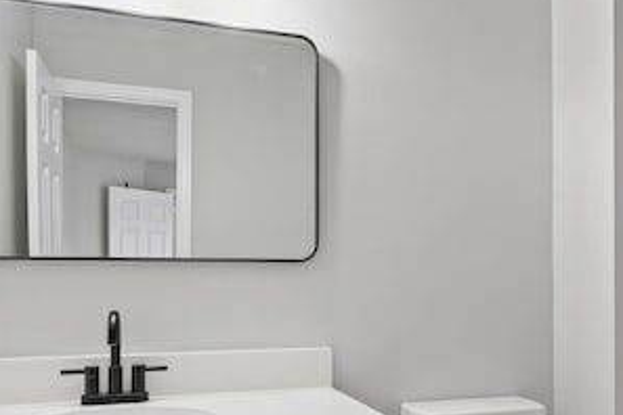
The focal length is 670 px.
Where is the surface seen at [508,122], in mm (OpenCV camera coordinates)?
(603, -253, 2043)

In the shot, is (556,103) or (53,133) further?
(556,103)

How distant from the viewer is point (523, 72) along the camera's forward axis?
2.08 m

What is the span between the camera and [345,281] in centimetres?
185

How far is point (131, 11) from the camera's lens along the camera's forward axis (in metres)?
1.78

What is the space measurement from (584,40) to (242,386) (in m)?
1.38

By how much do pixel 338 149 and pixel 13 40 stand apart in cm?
81

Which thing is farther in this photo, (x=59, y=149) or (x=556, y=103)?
(x=556, y=103)

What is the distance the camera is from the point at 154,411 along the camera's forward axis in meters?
1.51

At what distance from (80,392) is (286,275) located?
0.57m

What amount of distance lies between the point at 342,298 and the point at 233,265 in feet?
1.01

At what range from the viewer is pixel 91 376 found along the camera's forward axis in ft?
5.12

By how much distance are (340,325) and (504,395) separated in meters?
0.56

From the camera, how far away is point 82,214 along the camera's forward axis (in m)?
1.69

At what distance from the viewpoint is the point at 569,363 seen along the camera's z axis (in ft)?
6.34

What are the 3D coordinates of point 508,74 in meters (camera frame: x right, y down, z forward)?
(0.60, -0.40, 2.06)

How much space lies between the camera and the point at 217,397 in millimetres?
1636

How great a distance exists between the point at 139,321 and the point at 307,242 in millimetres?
470

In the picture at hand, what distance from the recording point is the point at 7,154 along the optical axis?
5.47 feet

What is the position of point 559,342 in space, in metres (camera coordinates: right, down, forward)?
(0.77, 0.42, 1.98)
